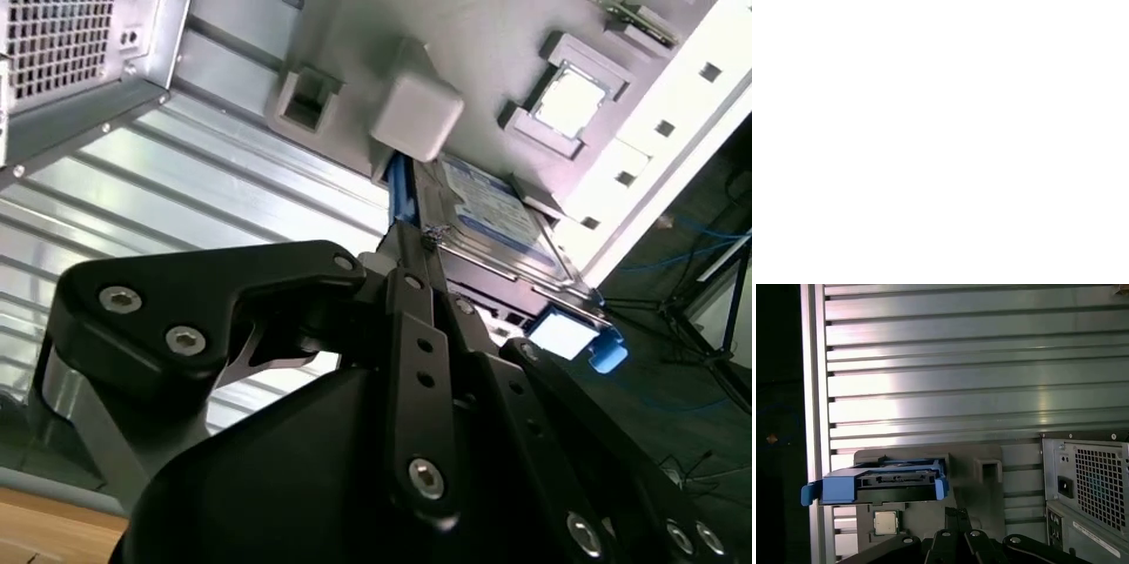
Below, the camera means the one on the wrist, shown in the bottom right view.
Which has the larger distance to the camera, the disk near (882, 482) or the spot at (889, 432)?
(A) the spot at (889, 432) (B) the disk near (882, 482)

(A) the spot at (889, 432)

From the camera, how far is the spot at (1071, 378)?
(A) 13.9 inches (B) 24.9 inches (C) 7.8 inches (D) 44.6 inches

(A) 13.9 inches

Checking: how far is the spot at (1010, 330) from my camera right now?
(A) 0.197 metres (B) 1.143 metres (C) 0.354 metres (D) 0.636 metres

(C) 0.354 metres

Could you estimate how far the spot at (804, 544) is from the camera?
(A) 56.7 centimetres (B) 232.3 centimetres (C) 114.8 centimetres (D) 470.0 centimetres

(C) 114.8 centimetres

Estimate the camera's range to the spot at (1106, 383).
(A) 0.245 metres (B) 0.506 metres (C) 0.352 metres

(C) 0.352 metres

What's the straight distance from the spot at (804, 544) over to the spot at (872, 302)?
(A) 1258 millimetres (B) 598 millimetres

(A) 1258 millimetres

